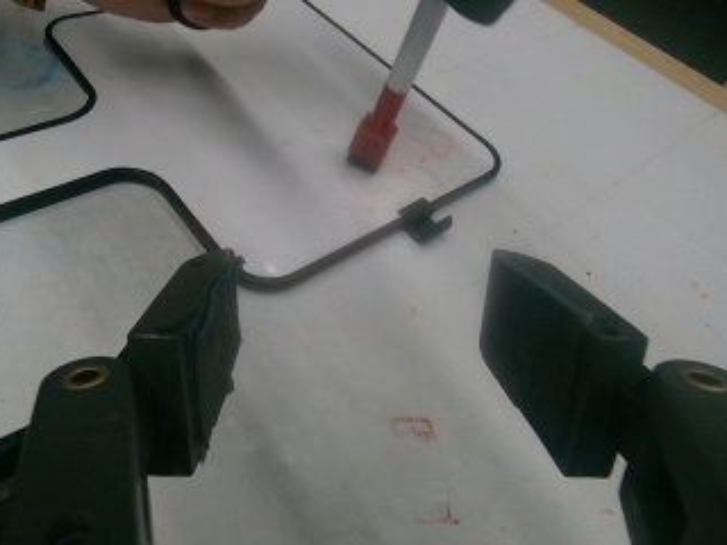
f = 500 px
Input: Depth to the point at x=366, y=502, please.
[A] 32.4 centimetres
[B] 14.7 centimetres
[C] 21.8 centimetres
Output: B
Input: Length of the straight line joining the point at x=494, y=28 and the board at x=182, y=126?
[A] 42.5 centimetres
[B] 25.3 centimetres
Output: B
Input: Depth reading at the board at x=182, y=126?
[A] 6.8 centimetres
[B] 12.3 centimetres
[C] 22.0 centimetres
[D] 39.5 centimetres
Output: C
Input: Judging from the image, how far is the marker at x=391, y=96 from the point at x=473, y=303?
[A] 13.6 centimetres
[B] 9.2 centimetres
Output: B
Input: What depth would a depth sensor at the camera report for the point at x=173, y=502?
[A] 6.6 centimetres
[B] 13.3 centimetres
Output: B
Input: Estimate the camera's range to the marker at x=391, y=96.
[A] 20.7 centimetres
[B] 11.0 centimetres
Output: A
Input: What's the distance to the point at x=26, y=298 from the camera position?
[A] 8.6 centimetres
[B] 15.7 centimetres
[C] 28.6 centimetres
Output: B
